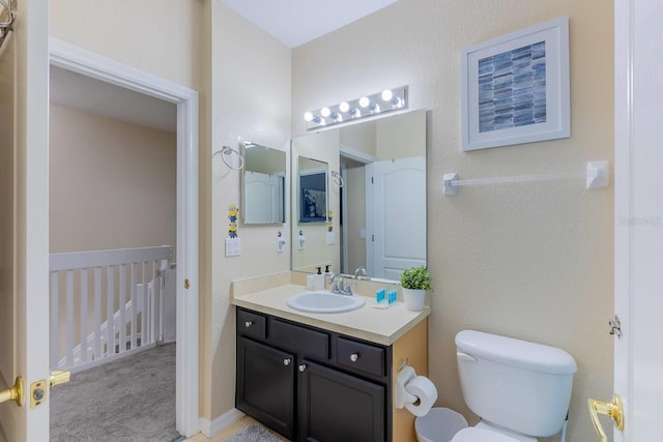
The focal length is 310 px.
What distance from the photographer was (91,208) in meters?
3.30

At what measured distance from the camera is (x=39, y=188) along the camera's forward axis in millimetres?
630

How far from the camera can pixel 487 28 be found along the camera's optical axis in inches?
63.8

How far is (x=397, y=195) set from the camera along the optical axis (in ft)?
6.34

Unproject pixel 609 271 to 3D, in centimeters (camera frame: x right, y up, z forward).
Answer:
(122, -22, 134)

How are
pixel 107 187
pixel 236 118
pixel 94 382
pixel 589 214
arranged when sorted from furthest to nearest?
pixel 107 187 > pixel 94 382 > pixel 236 118 > pixel 589 214

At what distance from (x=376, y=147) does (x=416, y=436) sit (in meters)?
1.68

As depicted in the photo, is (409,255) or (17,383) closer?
(17,383)

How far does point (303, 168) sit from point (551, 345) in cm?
189

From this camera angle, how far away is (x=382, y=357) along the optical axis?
1.38 metres

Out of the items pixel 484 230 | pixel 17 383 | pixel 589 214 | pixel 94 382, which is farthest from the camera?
pixel 94 382

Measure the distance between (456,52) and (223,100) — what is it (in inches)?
55.8

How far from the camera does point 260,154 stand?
219 centimetres

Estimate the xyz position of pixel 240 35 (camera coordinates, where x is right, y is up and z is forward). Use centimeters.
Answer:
(-61, 125, 206)

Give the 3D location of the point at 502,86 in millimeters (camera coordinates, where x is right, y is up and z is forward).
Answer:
(881, 692, 1568)

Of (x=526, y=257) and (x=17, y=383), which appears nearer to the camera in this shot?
(x=17, y=383)

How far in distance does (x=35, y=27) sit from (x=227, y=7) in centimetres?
168

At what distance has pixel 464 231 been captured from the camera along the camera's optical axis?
5.52ft

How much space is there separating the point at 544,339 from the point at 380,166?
1286 mm

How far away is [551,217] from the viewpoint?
4.78 feet

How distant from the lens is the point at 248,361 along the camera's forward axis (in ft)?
6.40

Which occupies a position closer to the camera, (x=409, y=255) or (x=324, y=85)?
(x=409, y=255)

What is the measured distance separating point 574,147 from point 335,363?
1.54 m
